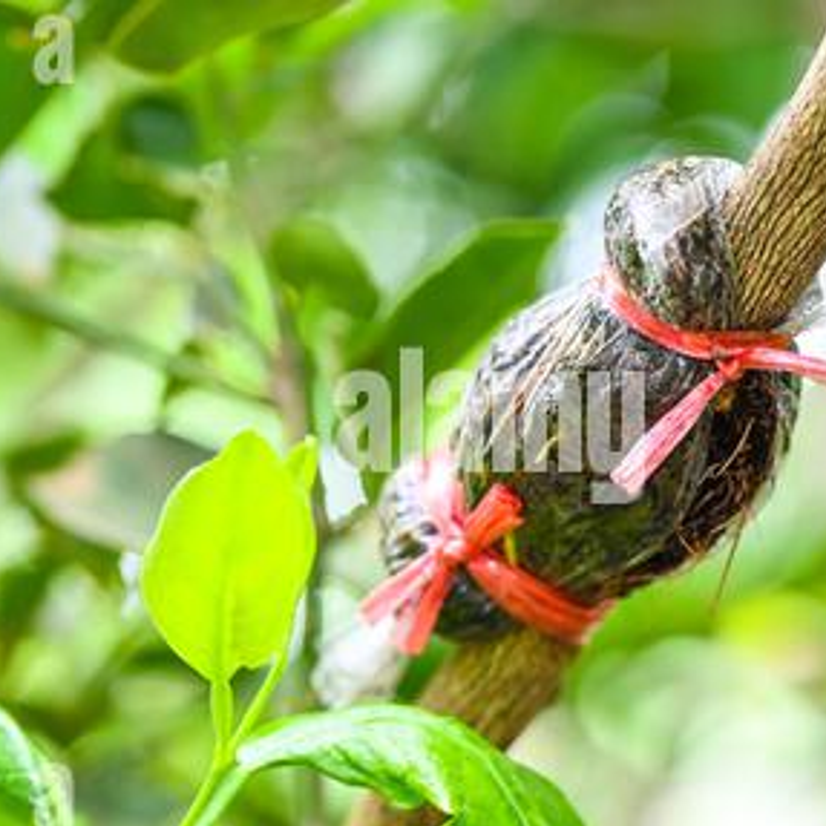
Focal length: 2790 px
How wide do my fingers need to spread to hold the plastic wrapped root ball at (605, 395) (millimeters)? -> 55 mm
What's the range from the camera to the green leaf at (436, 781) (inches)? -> 18.5 in
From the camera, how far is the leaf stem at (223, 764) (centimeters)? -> 49.5 cm
